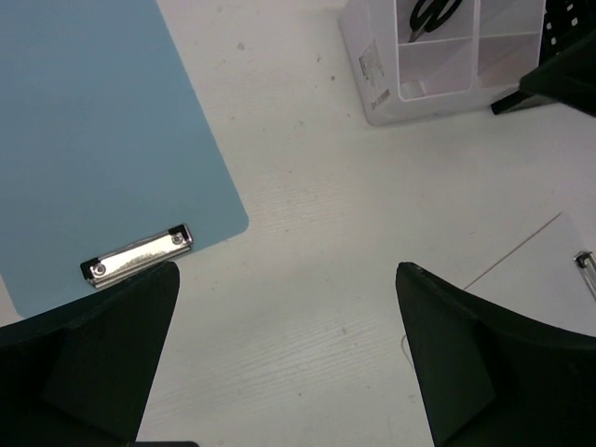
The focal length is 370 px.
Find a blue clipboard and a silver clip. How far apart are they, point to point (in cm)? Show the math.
Blue clipboard: pixel (110, 157), depth ≈ 34.5 cm
Silver clip: pixel (104, 270), depth ≈ 33.0 cm
Gap in the image plane ≈ 10.6 cm
Depth gap = 34.5 - 33.0 = 1.5 cm
Straight-line distance = sqrt(gap in the image plane^2 + depth gap^2) = sqrt(10.6^2 + 1.5^2) = 10.7 cm
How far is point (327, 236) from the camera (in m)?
0.397
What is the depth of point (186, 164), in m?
0.364
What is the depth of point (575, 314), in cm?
47.9
